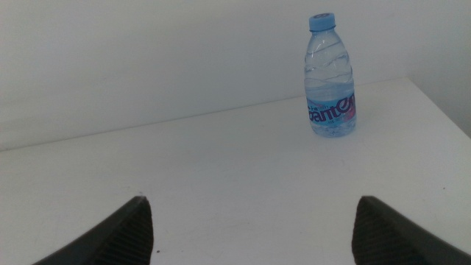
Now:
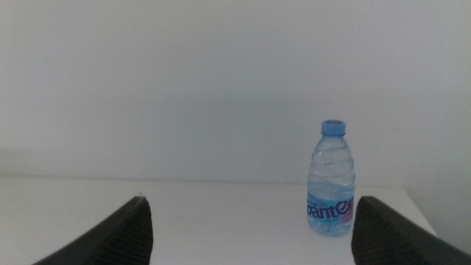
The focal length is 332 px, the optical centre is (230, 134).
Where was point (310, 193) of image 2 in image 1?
[309, 99]
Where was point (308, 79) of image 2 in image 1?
out of view
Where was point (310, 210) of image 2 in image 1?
[312, 115]
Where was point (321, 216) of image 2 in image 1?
[324, 119]
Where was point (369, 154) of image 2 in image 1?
[367, 48]
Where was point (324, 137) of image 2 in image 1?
[314, 35]
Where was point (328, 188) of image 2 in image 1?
[326, 88]
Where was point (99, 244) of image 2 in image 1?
on the gripper
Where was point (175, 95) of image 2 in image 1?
[152, 29]
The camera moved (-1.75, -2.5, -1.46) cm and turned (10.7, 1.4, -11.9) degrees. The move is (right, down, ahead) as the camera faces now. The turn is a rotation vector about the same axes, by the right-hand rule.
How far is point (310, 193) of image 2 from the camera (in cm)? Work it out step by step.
Same point in image 1: (309, 99)
Lens distortion: small
Corrected for the turn = (309, 99) rotated by (-10.7, -1.4, 11.9) degrees = (300, 177)
Disparity in y = 177 − 193 = -16 px
Pixels from centre = 177 − 134 = 43 px
Depth = (focal length × move down − pixels from centre × move ahead) ÷ disparity = (332 × (-2.5) − 43 × (-1.46)) ÷ (-16) = (-830 − (-62.78)) ÷ (-16) = -767.22 ÷ (-16) = 48.0 cm
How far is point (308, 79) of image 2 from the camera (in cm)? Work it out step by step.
Same point in image 1: out of view, so can't triangulate
Depth ≈ 57.1 cm
